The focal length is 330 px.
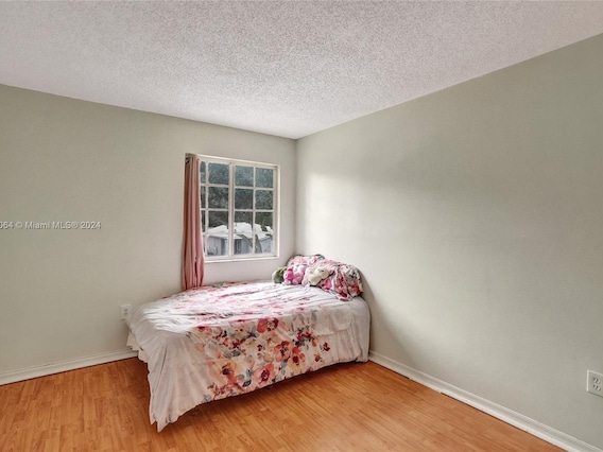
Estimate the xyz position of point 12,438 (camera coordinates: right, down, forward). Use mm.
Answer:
(-1730, 1273, 1999)

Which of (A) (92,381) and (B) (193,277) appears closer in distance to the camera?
(A) (92,381)

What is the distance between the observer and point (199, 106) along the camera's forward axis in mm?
3131

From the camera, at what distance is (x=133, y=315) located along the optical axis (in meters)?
3.00

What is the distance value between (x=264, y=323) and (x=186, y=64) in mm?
1982

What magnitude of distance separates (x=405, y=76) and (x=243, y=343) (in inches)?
91.8

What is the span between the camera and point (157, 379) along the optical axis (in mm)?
2161

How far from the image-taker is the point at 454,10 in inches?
65.8

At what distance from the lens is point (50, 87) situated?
273 cm

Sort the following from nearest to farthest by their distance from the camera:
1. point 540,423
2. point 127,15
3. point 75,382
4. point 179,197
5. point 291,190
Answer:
point 127,15
point 540,423
point 75,382
point 179,197
point 291,190

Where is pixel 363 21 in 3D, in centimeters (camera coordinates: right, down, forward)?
(33, -110, 178)

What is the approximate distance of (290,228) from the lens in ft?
14.3

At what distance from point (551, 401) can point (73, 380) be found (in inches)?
139

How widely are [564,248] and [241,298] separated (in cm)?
254

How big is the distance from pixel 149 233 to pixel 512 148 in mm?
3220

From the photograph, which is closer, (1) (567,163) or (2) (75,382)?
(1) (567,163)

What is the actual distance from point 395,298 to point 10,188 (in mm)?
3402

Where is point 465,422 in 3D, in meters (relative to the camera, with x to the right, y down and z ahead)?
(1.10, 1.32, 2.21)

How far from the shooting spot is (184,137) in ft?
11.6

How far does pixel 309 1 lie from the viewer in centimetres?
162

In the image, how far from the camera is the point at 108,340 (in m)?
3.13

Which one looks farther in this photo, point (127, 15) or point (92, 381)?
point (92, 381)

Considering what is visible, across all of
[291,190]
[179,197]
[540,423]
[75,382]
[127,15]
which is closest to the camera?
[127,15]
